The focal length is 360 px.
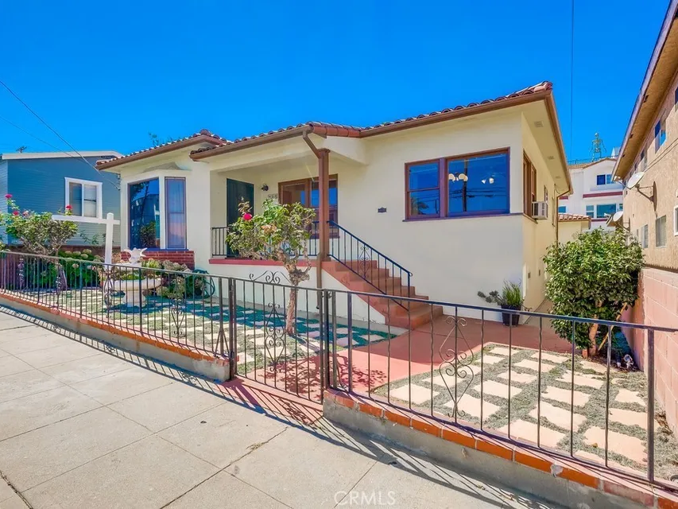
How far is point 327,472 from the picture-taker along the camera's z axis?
2.37m

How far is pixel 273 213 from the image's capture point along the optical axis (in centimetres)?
537

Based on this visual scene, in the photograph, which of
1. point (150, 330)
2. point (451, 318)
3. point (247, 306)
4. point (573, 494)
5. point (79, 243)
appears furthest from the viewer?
point (79, 243)

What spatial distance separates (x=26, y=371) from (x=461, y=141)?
7.62m

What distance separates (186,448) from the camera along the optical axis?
2.64 metres

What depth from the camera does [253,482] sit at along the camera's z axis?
2266mm

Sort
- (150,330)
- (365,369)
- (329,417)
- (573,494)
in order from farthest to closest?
(150,330), (365,369), (329,417), (573,494)

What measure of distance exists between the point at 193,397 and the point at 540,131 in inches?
317

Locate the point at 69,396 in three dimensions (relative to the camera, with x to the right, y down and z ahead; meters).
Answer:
(-2.57, 1.35, 3.53)

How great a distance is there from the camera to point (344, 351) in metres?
4.95

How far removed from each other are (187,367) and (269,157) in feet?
17.0

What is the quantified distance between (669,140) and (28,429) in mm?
6514

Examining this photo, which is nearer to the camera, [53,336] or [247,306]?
[53,336]

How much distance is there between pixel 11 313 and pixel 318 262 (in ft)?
19.1

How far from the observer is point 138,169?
36.5 feet

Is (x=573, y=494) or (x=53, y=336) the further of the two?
(x=53, y=336)

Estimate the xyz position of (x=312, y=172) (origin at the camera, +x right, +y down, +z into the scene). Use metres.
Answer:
(-0.67, -2.11, 9.40)

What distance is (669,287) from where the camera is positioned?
2862mm

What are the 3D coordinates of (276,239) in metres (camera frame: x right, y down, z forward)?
(-0.93, -0.22, 5.40)

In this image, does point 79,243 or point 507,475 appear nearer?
point 507,475

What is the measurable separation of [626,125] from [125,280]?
380 inches

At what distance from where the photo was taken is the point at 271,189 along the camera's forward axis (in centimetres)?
1035

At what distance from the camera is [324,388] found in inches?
127
